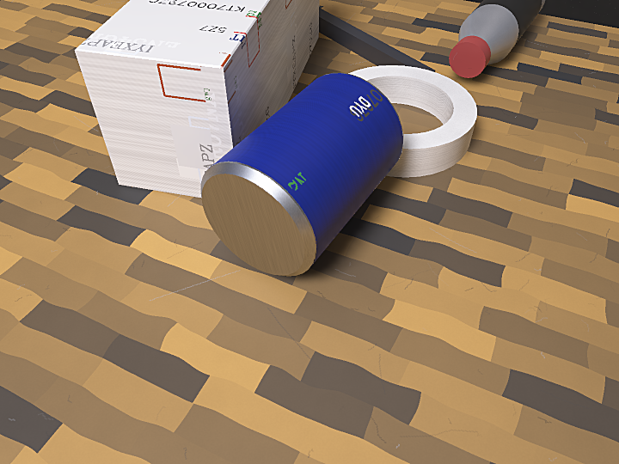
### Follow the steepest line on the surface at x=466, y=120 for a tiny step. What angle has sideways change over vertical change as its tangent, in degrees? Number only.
90

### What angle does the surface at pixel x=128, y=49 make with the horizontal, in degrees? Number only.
0

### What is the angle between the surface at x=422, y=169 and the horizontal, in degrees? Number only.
90

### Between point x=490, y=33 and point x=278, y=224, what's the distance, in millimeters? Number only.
281

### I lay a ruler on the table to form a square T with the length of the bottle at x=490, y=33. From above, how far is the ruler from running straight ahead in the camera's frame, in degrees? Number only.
58

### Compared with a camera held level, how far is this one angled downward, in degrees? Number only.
46

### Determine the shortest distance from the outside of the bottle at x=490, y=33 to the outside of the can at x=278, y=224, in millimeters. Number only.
145

